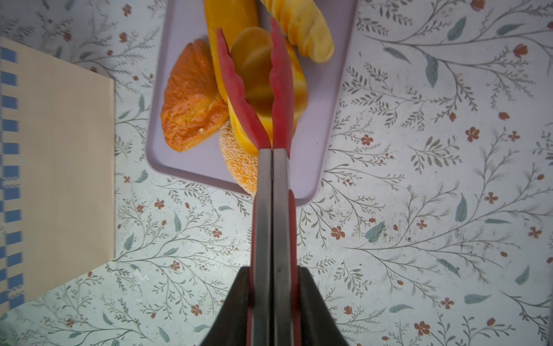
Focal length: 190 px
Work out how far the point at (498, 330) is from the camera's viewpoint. Looks like 9.8 inches.
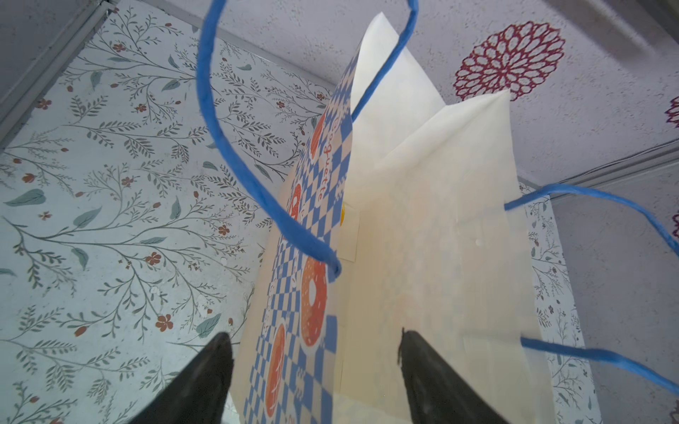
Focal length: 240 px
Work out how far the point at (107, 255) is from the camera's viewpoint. Looks like 11.4 inches.
